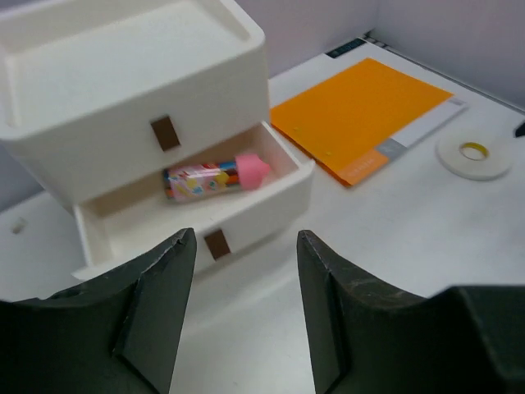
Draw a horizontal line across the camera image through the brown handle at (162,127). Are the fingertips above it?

no

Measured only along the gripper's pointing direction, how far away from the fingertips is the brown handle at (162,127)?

roughly 20.1cm

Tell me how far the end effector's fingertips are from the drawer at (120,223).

roughly 33.2cm

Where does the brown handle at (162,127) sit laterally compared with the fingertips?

left: 9.8cm

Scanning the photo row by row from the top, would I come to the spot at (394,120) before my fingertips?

yes

